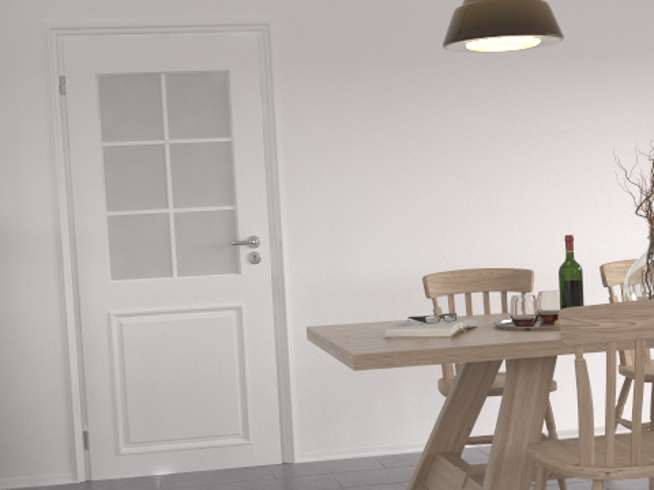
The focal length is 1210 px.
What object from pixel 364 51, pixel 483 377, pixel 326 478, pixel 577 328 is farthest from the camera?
pixel 364 51

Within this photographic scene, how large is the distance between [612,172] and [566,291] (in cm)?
200

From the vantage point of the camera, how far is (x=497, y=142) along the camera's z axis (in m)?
5.82

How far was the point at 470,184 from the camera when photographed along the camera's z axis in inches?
228

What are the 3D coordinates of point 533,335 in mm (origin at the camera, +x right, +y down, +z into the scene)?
(652, 286, 3791)

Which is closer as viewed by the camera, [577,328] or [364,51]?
[577,328]

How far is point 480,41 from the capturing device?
13.2 feet

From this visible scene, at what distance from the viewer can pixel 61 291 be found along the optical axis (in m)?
5.51

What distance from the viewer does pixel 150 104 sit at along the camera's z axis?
5.59 m

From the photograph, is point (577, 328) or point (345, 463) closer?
point (577, 328)

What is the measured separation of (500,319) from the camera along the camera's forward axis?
4403mm

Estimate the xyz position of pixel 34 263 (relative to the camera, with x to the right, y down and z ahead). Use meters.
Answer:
(-1.32, 0.08, 5.50)

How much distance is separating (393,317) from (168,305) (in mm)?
1061

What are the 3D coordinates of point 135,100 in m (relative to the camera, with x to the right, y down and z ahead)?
(-0.87, -0.66, 5.58)

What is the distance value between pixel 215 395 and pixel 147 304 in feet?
1.74

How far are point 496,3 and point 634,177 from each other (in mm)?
2254

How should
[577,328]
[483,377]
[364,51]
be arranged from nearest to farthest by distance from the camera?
1. [577,328]
2. [483,377]
3. [364,51]

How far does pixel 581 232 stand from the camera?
19.3 ft

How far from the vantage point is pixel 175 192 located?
561cm

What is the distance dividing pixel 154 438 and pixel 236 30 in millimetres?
1925

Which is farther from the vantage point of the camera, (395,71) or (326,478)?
(395,71)

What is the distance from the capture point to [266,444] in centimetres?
567

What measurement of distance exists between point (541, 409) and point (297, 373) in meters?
2.05
